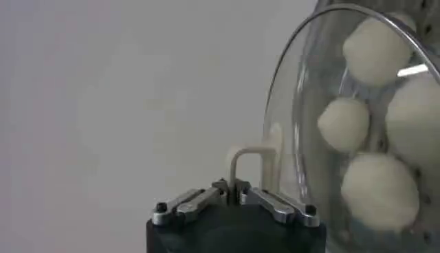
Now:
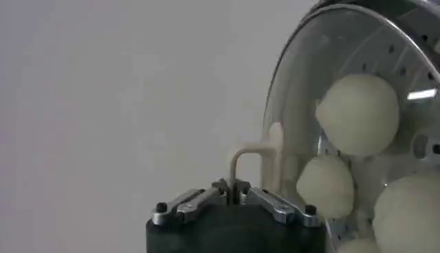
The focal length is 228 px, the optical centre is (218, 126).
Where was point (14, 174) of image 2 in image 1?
[60, 120]
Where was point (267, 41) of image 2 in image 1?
[296, 16]
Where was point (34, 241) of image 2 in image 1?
[74, 181]
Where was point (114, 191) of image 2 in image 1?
[145, 144]
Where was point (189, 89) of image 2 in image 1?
[220, 56]
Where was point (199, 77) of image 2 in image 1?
[230, 45]
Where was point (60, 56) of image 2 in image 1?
[107, 18]
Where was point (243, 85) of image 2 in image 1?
[270, 55]
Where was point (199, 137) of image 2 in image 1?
[226, 101]
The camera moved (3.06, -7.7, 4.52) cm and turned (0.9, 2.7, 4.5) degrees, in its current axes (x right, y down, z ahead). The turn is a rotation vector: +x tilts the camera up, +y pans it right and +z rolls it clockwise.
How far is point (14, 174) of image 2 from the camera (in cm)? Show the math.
In image 1: (60, 120)
Lens distortion: small
With the camera's turn undone = (60, 120) rotated by (-0.9, -2.7, -4.5) degrees = (44, 137)
Parallax in y = 137 − 174 = -37 px
Pixels from centre = 137 − 126 = 11 px
Depth = (focal length × move down − pixels from centre × move ahead) / parallax = (228 × (-7.7) − 11 × 4.52) / (-37) = (-1755.6 − 49.72) / (-37) = -1805.32 / (-37) = 48.8 cm
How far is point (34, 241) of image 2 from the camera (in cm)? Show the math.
In image 1: (74, 181)
Lens distortion: small
With the camera's turn undone = (74, 181) rotated by (-0.9, -2.7, -4.5) degrees = (63, 199)
Parallax in y = 199 − 241 = -42 px
Pixels from centre = 199 − 126 = 73 px
Depth = (focal length × move down − pixels from centre × move ahead) / parallax = (228 × (-7.7) − 73 × 4.52) / (-42) = (-1755.6 − 329.96) / (-42) = -2085.56 / (-42) = 49.7 cm
